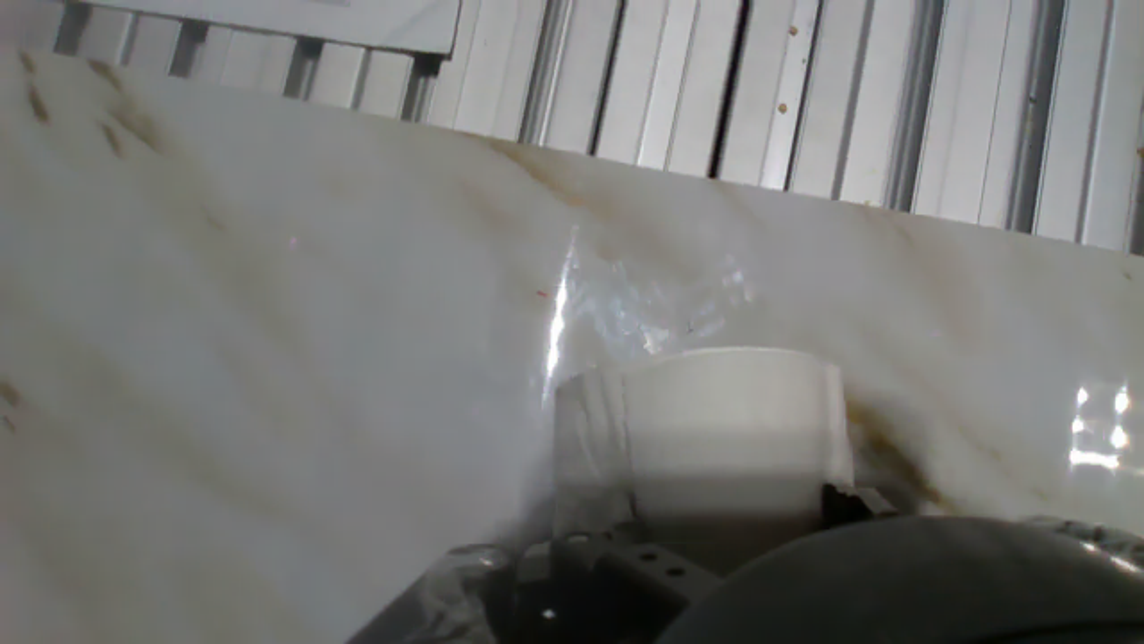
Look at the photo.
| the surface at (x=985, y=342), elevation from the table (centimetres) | 0 |
